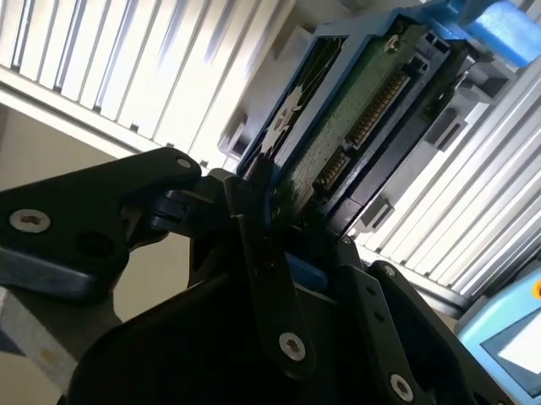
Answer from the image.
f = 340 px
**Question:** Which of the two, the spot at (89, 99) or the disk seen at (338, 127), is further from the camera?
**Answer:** The spot at (89, 99)

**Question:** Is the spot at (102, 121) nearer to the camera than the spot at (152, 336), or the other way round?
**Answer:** The spot at (152, 336)

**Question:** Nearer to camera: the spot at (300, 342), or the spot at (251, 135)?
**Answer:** The spot at (300, 342)

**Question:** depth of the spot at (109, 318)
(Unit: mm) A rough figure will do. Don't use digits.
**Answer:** Sixty-six millimetres

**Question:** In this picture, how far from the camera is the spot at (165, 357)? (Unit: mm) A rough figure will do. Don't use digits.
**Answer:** Sixty-one millimetres

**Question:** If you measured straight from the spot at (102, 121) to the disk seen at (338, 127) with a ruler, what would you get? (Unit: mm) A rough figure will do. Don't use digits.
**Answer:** Three hundred twenty-one millimetres

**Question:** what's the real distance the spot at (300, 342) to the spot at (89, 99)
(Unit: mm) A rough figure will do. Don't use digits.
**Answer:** Three hundred sixty-five millimetres

